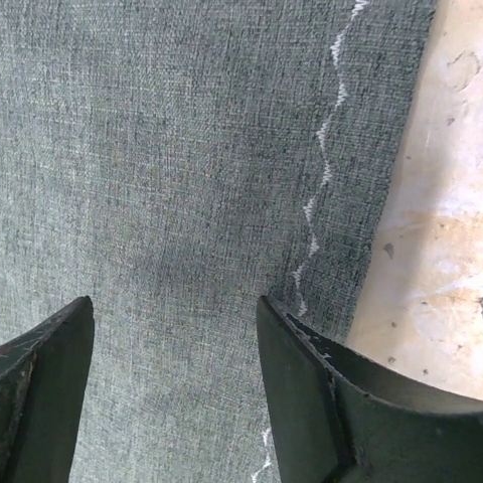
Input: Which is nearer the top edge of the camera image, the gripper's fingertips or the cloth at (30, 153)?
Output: the cloth at (30, 153)
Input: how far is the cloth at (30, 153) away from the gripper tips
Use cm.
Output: approximately 8.9 cm
